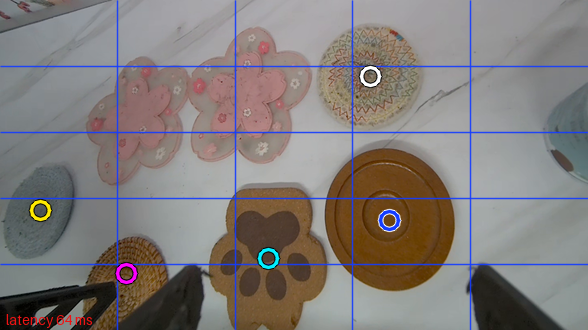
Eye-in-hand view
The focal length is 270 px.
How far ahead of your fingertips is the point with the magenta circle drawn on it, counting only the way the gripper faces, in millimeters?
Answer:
133 millimetres
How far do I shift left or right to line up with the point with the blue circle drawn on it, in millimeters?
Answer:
50 millimetres right
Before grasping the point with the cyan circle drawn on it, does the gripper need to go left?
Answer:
yes
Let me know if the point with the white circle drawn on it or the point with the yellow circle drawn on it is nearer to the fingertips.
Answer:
the point with the white circle drawn on it
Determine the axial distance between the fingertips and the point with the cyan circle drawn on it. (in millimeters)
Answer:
115 millimetres
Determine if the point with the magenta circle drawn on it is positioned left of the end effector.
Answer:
yes
